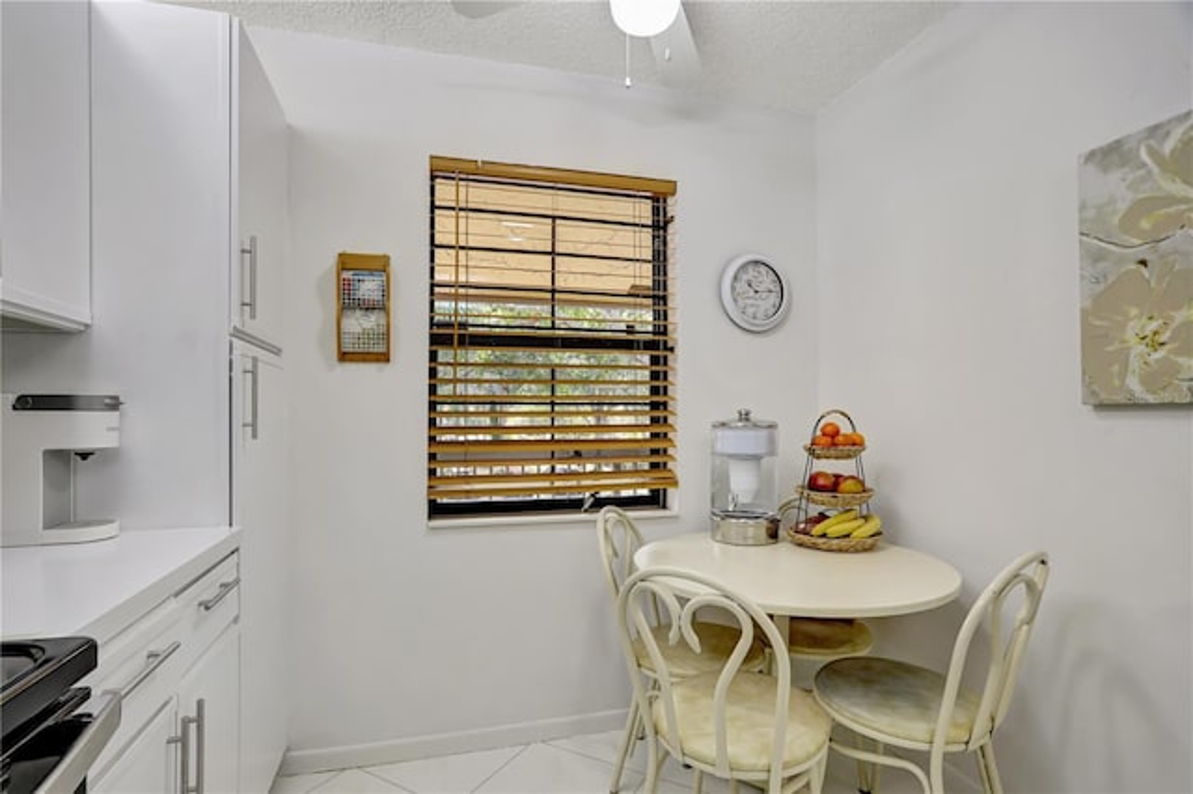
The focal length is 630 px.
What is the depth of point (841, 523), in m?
2.14
